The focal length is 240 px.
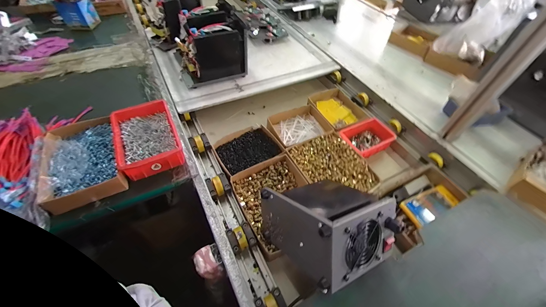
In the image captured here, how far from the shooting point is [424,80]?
0.848 meters

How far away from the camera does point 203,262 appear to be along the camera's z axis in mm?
446

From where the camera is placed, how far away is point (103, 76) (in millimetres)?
839

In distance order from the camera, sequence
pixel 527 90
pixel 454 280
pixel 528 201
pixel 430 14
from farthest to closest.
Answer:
1. pixel 430 14
2. pixel 527 90
3. pixel 528 201
4. pixel 454 280

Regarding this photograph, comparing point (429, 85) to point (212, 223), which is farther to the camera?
point (429, 85)

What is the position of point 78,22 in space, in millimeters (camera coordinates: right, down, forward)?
(-819, -552, 999)

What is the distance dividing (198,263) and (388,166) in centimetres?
58.2

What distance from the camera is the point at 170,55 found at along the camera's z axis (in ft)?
2.941

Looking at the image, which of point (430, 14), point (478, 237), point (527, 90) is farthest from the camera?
point (430, 14)

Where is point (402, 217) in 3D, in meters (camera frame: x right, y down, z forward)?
(0.310, 0.153, 0.567)

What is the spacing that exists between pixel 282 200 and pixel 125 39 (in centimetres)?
90.6

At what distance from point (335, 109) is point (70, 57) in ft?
3.243

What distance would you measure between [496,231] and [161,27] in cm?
115.9

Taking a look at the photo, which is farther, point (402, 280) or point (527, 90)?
point (527, 90)

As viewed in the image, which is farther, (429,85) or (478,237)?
(429,85)

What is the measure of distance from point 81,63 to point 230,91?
0.569 m

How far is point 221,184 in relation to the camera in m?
0.570

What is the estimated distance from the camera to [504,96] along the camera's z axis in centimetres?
72.5

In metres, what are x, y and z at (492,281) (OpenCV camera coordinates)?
(0.389, 0.227, 0.421)

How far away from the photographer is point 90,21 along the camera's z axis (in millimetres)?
1025

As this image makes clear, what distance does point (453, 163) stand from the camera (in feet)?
2.095

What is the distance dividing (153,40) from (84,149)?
606 mm

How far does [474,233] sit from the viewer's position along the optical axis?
46.4 cm
